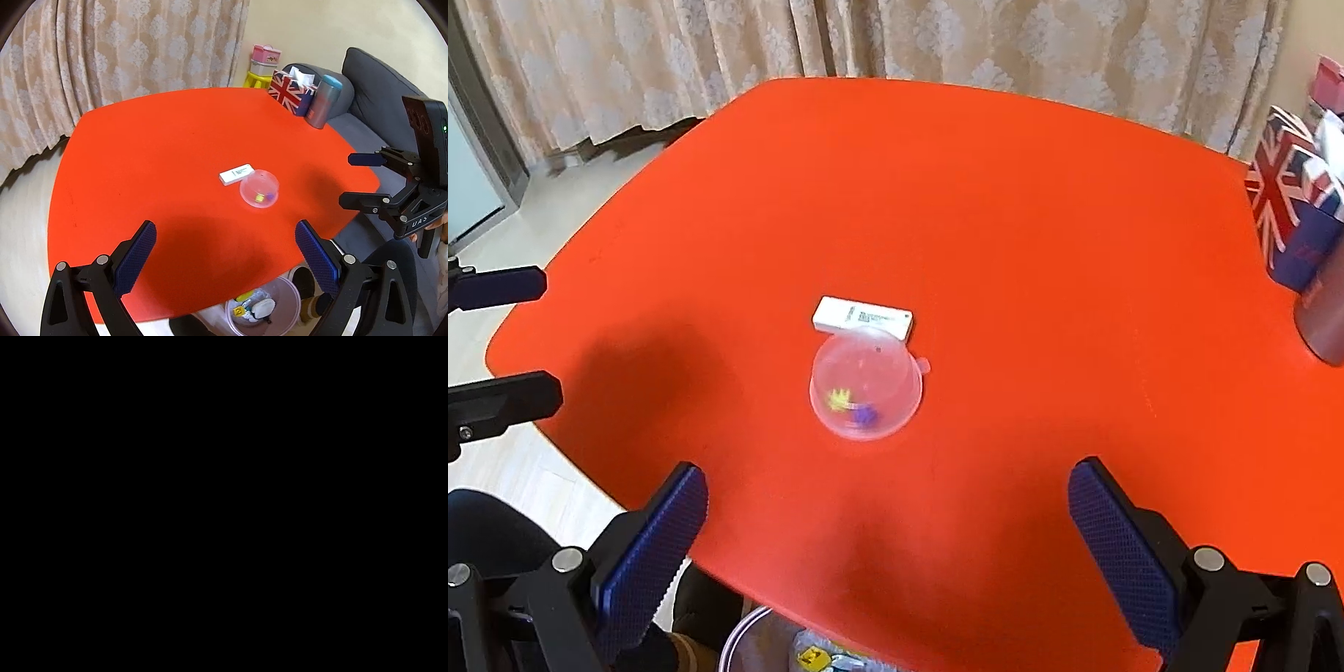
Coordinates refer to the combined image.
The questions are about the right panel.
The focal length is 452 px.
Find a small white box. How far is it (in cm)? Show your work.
Position in the image: (862, 316)
Edges: (815, 312), (911, 328)
Size in pixels = √((911 - 815)² + (328 - 312)²) = 97 px
Physical size ≈ 5.9 cm
Distance from the camera = focal length × physical size / size in pixels = 452 × 5.9 / 97 = 27.5 cm
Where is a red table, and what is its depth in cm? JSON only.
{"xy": [1032, 218], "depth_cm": 31.8}
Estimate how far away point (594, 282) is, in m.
0.33
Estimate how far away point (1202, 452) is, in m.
0.20
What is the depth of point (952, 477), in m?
0.21
